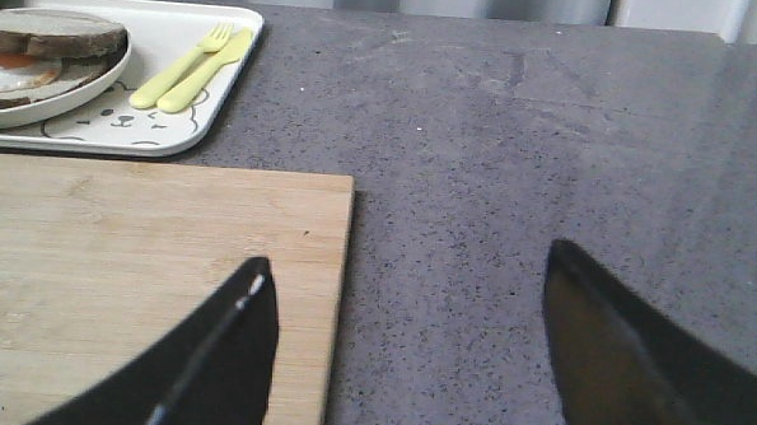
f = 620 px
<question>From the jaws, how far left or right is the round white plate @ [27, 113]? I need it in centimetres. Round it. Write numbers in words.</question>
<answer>left twenty-eight centimetres</answer>
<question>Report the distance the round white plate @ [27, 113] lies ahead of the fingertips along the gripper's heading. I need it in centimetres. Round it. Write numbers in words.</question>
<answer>thirty-four centimetres</answer>
